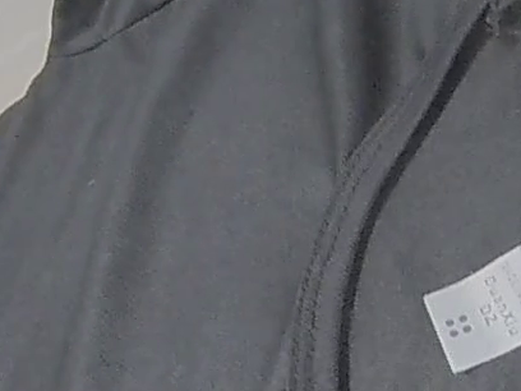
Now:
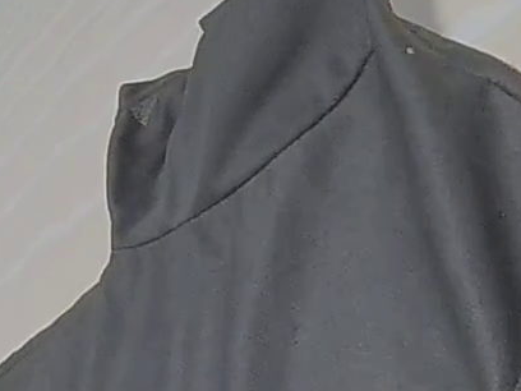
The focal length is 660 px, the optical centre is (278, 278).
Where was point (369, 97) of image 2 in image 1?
out of view
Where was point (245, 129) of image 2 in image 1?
out of view
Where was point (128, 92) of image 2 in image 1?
out of view
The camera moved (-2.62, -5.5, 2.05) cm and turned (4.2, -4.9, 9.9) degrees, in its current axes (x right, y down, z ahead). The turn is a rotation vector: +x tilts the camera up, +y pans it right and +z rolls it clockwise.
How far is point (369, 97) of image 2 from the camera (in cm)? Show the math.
Match in image 1: out of view, so can't triangulate
Depth ≈ 22.4 cm
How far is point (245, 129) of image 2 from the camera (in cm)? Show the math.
Match in image 1: out of view, so can't triangulate
Depth ≈ 25.4 cm
